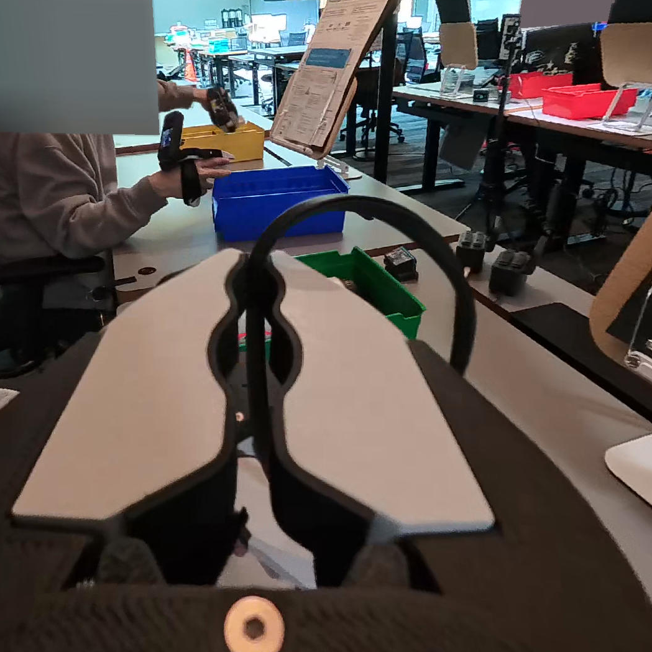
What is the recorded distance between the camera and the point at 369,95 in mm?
4566

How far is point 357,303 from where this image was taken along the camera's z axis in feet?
0.360

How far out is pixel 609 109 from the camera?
2072mm

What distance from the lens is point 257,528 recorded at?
1.589 feet

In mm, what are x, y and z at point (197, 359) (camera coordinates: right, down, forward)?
(-24, 5, 89)

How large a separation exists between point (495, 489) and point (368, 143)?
516.0cm

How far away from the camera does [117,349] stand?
0.291 feet

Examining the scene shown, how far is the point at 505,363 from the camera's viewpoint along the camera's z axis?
72.7 centimetres

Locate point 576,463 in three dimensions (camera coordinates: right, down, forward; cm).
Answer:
(25.3, 13.7, 58.1)

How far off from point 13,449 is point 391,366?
0.207 ft

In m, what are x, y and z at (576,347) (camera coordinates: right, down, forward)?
(0.338, 0.021, 0.759)

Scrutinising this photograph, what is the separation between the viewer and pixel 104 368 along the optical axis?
8.5 cm

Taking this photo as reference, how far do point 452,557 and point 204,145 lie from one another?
165.9 centimetres

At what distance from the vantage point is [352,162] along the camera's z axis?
448.2 cm

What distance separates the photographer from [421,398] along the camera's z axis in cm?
8.8
